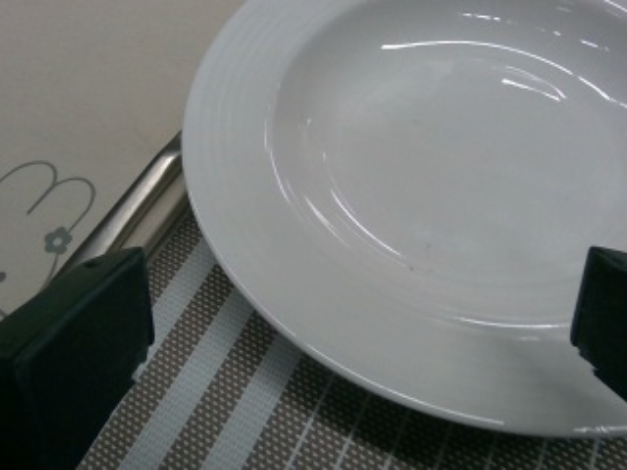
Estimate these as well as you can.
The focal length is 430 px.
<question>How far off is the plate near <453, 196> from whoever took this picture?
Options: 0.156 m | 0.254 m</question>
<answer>0.156 m</answer>
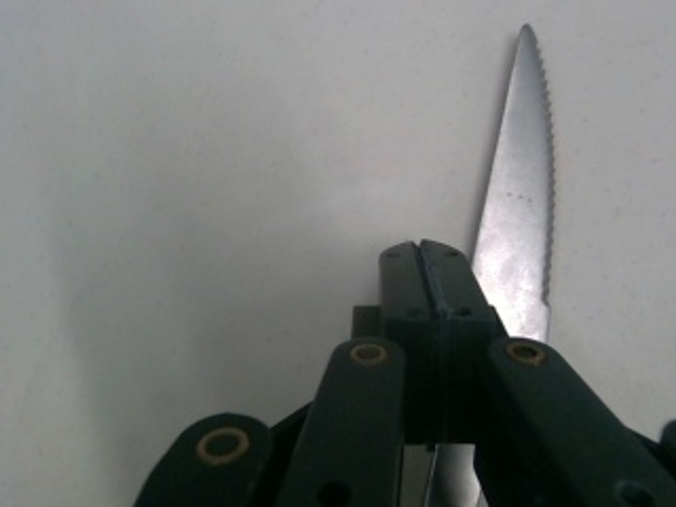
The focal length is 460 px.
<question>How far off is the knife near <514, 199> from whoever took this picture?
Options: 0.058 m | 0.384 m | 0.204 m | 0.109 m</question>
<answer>0.109 m</answer>
